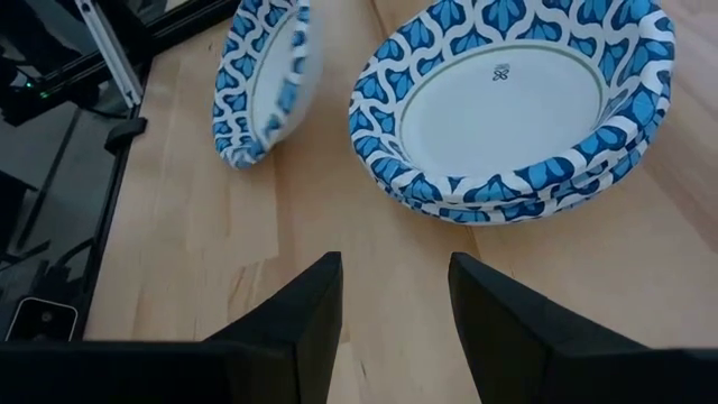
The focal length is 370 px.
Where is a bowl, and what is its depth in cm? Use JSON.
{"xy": [512, 89], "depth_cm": 27.3}
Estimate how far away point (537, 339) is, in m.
0.061
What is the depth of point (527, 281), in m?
0.214
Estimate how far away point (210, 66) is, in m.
0.468
